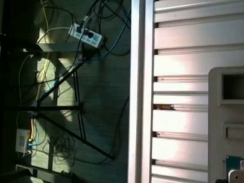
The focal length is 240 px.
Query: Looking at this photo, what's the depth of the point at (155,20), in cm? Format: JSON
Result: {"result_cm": 36.8}
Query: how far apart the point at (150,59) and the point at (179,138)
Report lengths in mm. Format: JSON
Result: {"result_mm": 125}
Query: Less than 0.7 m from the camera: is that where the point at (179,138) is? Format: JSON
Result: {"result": true}
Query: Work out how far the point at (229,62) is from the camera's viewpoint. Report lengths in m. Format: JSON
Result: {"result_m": 0.316}
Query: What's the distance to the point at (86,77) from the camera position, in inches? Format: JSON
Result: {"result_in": 53.4}
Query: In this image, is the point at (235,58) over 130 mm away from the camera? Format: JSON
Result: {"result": true}
